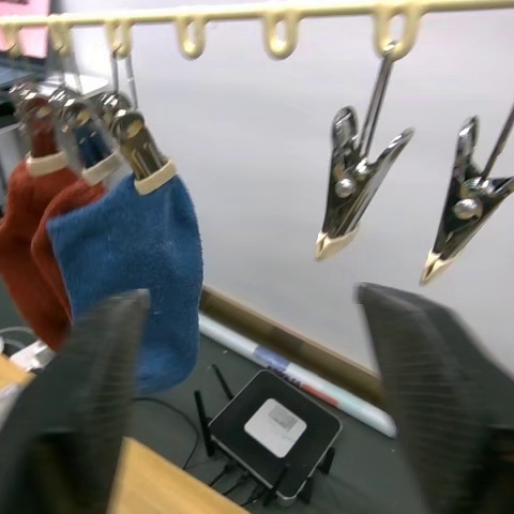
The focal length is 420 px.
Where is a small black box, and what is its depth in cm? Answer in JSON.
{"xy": [273, 424], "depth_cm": 94.3}
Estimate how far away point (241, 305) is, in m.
1.15
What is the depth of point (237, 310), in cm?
115.7
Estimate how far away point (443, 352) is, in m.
0.07
